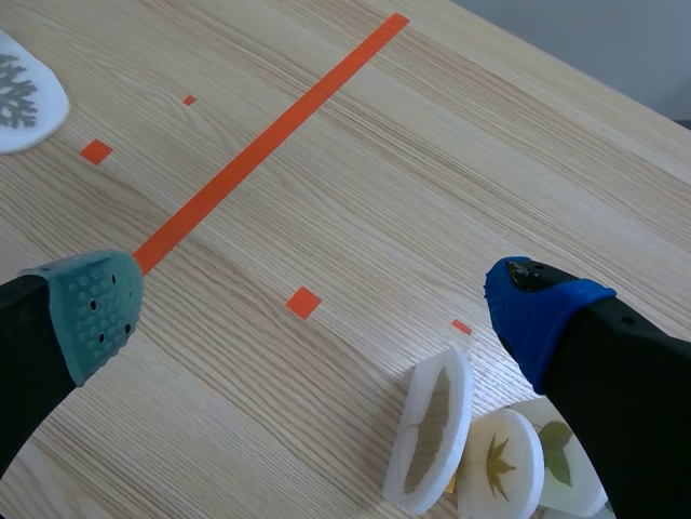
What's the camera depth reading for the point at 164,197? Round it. 34 centimeters
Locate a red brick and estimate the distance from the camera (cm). not in this picture
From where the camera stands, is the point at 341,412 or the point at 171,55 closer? the point at 341,412
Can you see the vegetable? no
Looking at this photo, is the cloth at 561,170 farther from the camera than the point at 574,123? not in view
